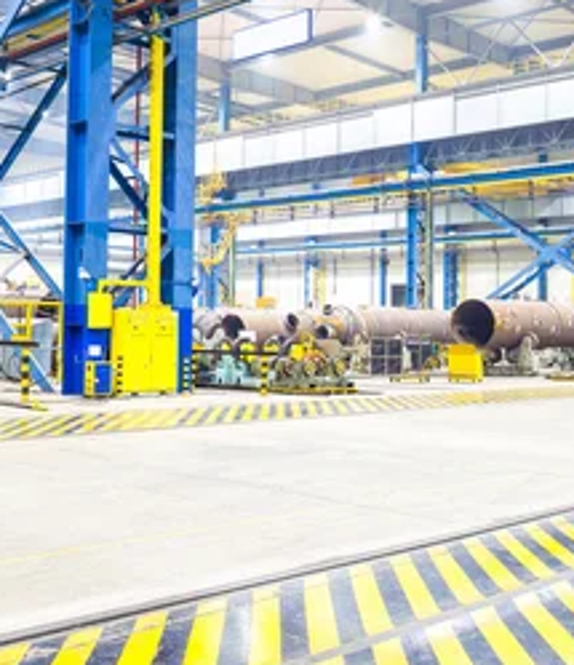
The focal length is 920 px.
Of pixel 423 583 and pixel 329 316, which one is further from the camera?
pixel 329 316

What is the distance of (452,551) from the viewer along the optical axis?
4.96 m

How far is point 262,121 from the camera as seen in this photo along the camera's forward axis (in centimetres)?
3523

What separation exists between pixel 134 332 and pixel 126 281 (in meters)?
0.77

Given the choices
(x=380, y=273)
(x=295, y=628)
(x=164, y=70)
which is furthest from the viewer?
(x=380, y=273)

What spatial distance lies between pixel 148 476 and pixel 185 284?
24.2ft

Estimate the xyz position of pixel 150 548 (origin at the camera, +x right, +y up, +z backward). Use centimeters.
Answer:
(-71, -110, -485)

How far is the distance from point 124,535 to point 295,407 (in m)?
7.48

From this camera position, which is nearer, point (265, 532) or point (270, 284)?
point (265, 532)

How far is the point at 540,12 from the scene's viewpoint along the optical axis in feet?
85.8

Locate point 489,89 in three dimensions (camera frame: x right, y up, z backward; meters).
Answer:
(5.13, 6.20, -23.13)

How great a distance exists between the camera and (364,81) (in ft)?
106

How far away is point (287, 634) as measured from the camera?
3.68 m

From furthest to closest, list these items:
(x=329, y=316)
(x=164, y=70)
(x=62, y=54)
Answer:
1. (x=329, y=316)
2. (x=62, y=54)
3. (x=164, y=70)

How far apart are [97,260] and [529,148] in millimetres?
14612

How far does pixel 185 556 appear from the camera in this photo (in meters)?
4.71

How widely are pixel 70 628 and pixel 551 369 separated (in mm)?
19780

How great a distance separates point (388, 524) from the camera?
550 centimetres

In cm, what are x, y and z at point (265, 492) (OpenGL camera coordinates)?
(-16, -106, -639)

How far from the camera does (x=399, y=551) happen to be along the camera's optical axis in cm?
490

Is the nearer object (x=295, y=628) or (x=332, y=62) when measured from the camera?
(x=295, y=628)

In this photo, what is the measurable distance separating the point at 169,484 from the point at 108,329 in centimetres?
657

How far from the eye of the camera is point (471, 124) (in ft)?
76.8
